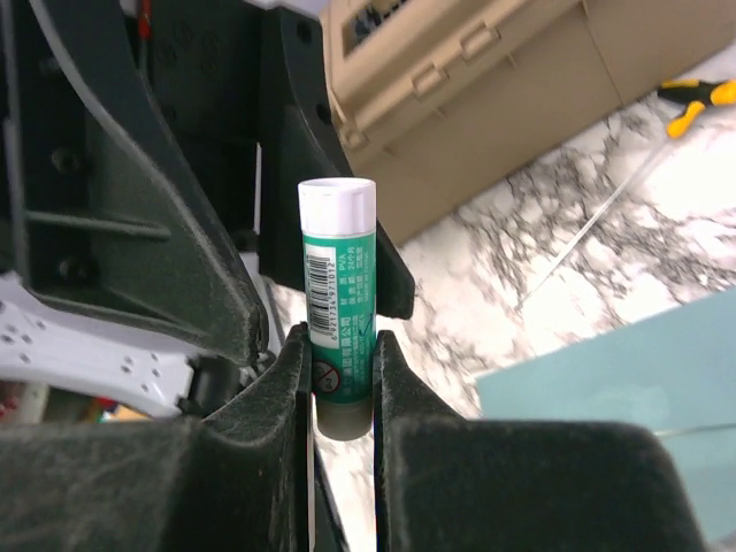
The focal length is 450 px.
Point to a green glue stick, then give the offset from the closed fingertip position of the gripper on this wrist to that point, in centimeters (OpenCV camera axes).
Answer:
(339,289), offset (-0.2, -1.7, -3.4)

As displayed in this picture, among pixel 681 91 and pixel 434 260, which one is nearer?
pixel 681 91

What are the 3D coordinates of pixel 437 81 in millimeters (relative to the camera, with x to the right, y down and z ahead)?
(56, -168, 380)

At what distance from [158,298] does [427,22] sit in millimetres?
344

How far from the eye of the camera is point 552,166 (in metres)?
0.484

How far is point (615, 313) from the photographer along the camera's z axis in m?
0.373

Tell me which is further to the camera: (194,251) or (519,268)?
(519,268)

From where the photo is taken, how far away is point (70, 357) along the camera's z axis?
44.2 cm

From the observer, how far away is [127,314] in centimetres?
11.4

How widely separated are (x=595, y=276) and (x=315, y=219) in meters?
0.360

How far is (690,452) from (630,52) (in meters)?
0.333

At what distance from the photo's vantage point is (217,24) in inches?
5.87

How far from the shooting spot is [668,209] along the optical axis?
0.381 m

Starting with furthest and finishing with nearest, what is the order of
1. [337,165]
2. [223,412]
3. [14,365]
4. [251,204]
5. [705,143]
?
1. [14,365]
2. [705,143]
3. [251,204]
4. [337,165]
5. [223,412]

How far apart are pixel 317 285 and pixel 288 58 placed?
90mm

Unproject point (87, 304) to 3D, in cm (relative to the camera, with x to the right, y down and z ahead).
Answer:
(-7.5, 0.7, 11.8)

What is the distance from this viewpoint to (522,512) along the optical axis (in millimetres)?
29

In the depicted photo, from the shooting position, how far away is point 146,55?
127 mm
